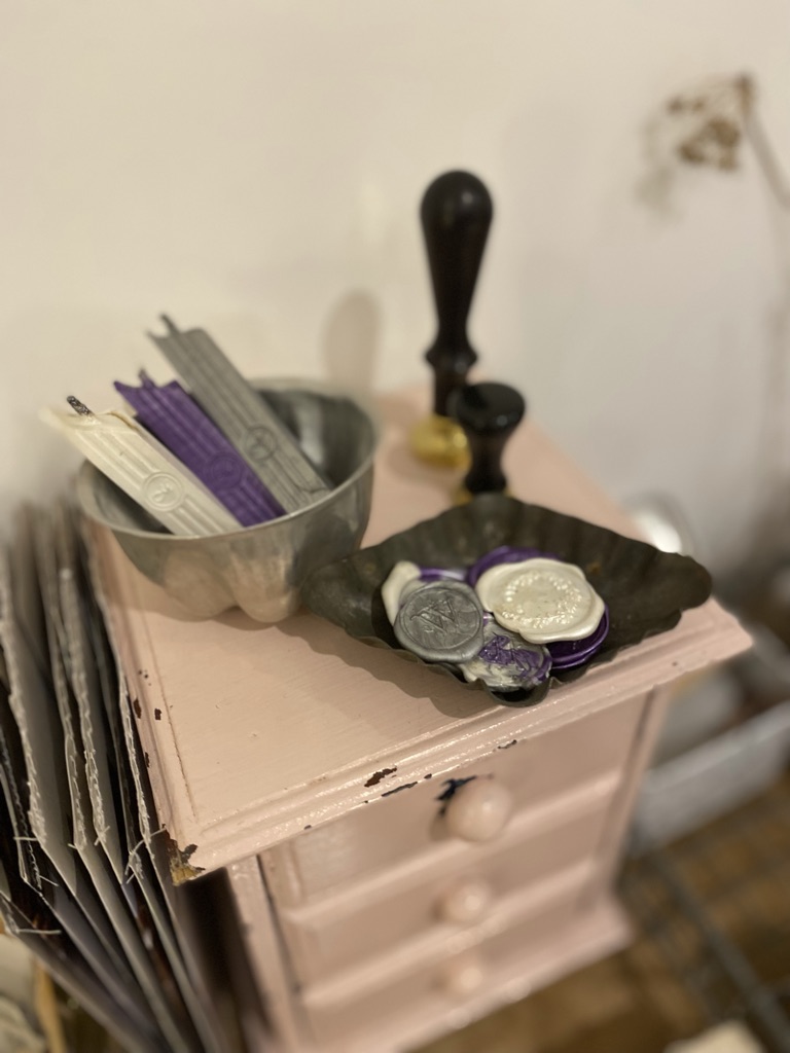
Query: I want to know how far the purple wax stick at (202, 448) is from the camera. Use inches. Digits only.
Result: 10.9
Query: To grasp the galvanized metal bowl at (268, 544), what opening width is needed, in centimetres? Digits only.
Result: 7.3
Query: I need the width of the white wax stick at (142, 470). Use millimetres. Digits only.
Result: 16
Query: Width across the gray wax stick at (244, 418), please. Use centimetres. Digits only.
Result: 1.5
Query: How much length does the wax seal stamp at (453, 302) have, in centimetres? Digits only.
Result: 9.4
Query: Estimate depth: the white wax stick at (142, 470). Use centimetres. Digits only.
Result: 25.9
